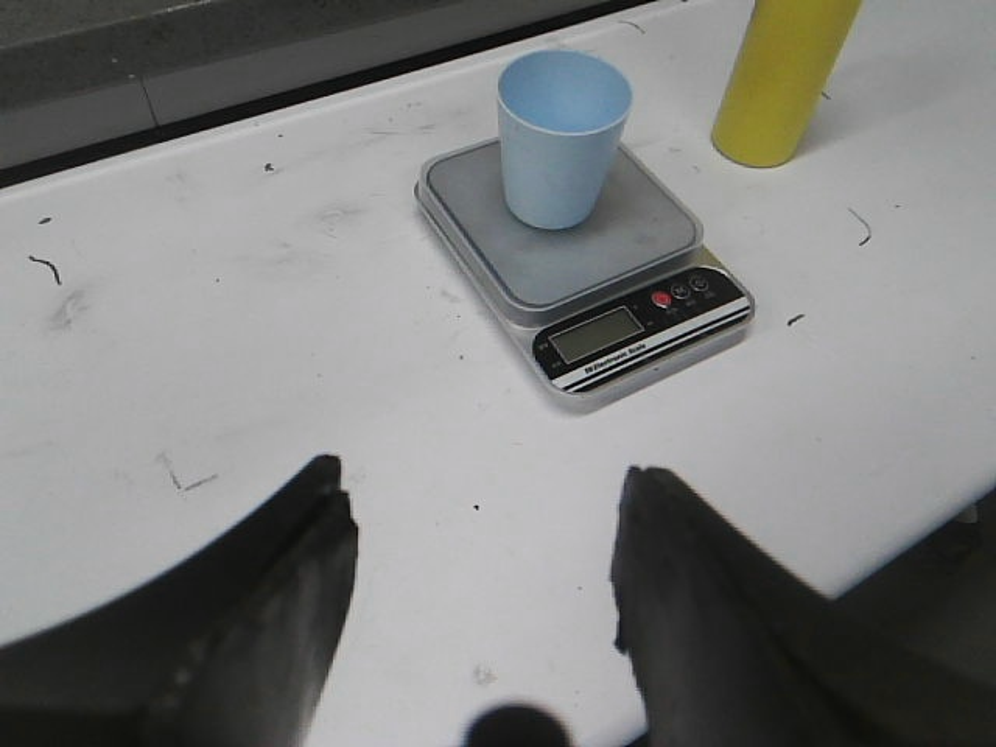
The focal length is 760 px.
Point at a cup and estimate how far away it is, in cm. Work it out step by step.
Pixel: (565, 101)
Endpoints: (564, 50), (564, 227)
Apparent size = 227 − 50 = 177 px
Actual size ≈ 10.0 cm
Distance from the camera = focal length × actual size ÷ apparent size = 760 × 10.0 ÷ 177 = 42.9 cm
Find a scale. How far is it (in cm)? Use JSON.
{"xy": [613, 302], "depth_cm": 45.6}
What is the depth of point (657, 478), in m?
0.110
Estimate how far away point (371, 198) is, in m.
0.534
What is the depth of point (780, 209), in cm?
54.7
